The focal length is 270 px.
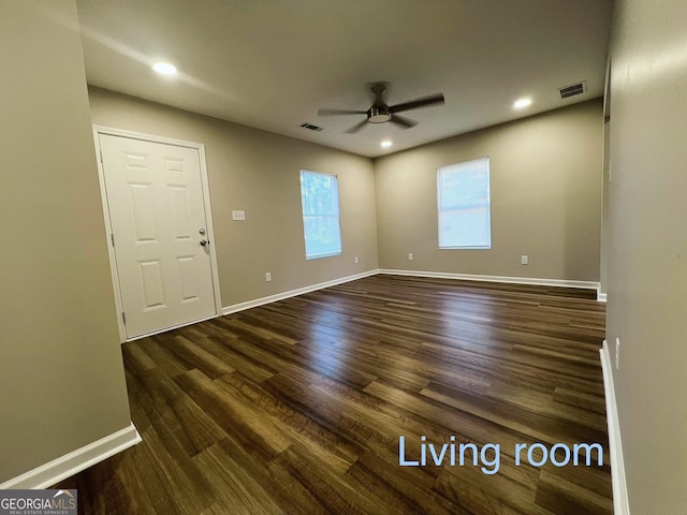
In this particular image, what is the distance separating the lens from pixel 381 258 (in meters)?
5.88

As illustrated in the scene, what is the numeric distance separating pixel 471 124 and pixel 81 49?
14.1ft

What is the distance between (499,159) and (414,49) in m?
2.61

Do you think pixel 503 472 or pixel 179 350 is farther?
pixel 179 350

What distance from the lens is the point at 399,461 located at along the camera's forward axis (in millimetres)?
1161

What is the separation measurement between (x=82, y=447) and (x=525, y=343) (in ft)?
9.14

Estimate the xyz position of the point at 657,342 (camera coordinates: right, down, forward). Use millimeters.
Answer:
(702, 191, 612)

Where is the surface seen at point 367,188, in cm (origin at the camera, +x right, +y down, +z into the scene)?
(49, -142, 561)

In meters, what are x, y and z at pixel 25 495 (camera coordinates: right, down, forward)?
(-1.29, 0.97, 1.11)

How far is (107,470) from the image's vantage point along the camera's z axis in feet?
4.02

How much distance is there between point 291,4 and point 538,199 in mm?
3858

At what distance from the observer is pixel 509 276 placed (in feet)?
14.1

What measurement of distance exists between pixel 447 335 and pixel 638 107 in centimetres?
192

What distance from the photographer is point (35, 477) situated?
3.77 ft

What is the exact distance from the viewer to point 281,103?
9.99 feet

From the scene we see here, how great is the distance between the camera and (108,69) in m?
2.29

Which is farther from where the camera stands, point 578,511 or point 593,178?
point 593,178

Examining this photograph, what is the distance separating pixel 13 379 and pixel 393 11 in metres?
2.83

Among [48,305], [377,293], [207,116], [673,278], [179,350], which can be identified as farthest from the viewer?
[377,293]

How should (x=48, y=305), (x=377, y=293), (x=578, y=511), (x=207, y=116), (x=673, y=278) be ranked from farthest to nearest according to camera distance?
(x=377, y=293), (x=207, y=116), (x=48, y=305), (x=578, y=511), (x=673, y=278)

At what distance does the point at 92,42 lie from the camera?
6.52 ft

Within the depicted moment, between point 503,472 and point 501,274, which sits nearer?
point 503,472

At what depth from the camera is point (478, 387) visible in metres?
1.63
